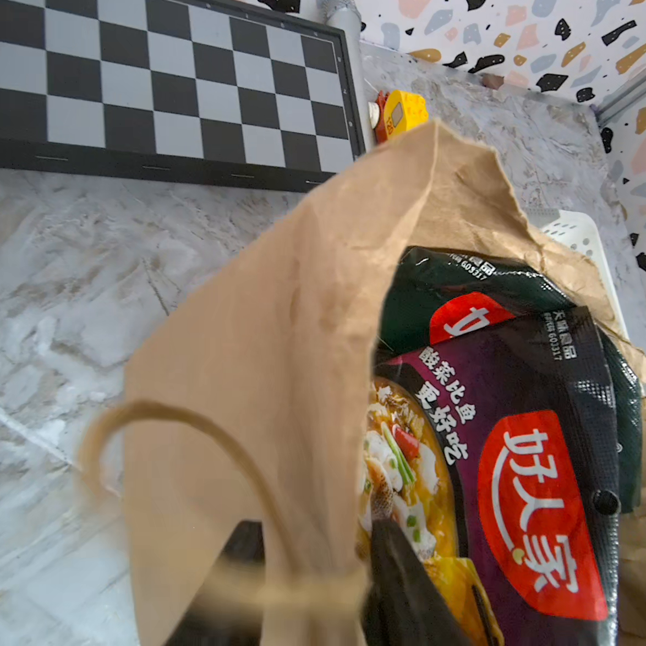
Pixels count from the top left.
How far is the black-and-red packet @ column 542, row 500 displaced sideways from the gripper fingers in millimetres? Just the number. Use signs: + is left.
-99
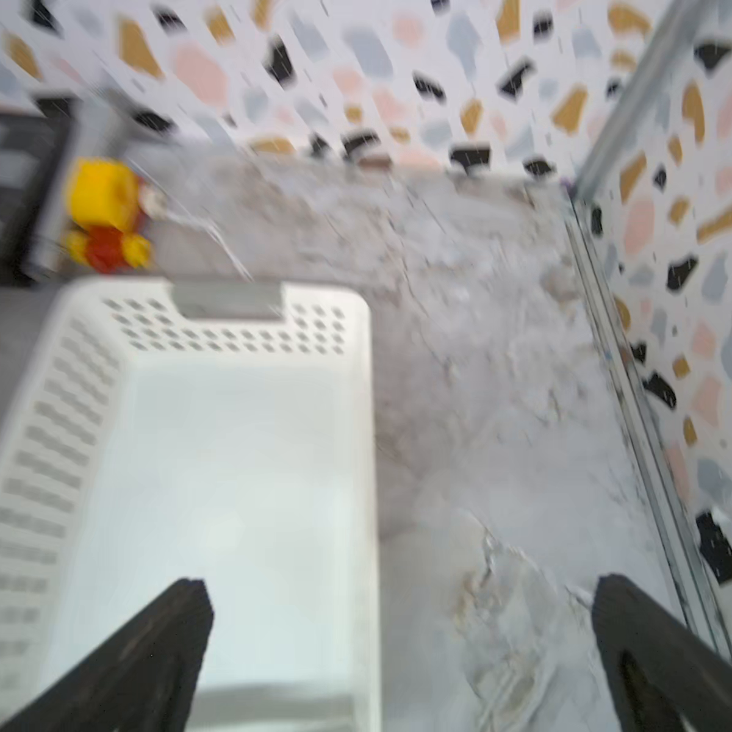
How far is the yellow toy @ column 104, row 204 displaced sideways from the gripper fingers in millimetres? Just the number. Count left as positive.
257
